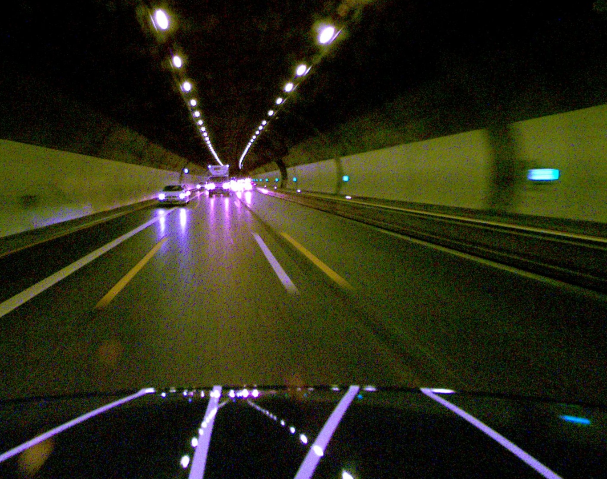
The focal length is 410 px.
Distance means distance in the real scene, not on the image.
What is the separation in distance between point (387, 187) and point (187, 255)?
1868cm

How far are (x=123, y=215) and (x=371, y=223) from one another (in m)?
12.5

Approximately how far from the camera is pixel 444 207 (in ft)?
63.5

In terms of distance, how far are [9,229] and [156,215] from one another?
8.41 m

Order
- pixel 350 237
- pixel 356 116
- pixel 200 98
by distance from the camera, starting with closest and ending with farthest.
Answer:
1. pixel 350 237
2. pixel 356 116
3. pixel 200 98

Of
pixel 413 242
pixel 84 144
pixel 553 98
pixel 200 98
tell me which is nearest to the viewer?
pixel 413 242

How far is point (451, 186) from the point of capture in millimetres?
19137

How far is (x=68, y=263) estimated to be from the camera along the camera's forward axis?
7.90m

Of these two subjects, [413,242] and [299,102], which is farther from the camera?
[299,102]

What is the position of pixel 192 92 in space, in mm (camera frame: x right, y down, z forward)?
(-7195, -9404, 24348)

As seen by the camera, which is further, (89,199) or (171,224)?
(89,199)

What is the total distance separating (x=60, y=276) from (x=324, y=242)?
6.46m

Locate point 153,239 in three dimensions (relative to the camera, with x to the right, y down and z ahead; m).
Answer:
(-4.45, 0.03, 11.43)

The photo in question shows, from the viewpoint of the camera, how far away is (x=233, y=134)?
56.0 meters

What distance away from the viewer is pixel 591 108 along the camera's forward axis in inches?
472

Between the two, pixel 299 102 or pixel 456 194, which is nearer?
pixel 456 194

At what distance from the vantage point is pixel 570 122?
1279cm

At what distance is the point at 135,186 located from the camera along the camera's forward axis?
29.3m

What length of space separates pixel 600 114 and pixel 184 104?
73.3ft

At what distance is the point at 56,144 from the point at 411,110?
1562cm

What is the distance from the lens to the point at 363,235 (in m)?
12.3

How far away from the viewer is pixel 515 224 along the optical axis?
13.8m

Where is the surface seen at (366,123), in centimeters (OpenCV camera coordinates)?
(354, -694, 2473)
